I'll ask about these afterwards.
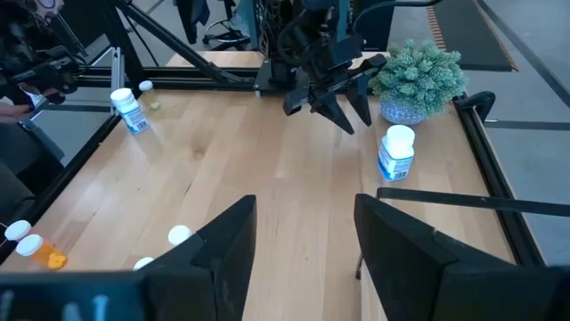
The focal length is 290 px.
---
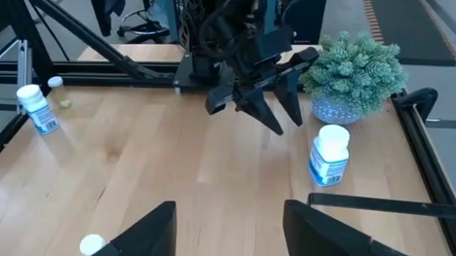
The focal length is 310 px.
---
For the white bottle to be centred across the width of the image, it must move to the left.
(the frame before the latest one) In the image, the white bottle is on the right.
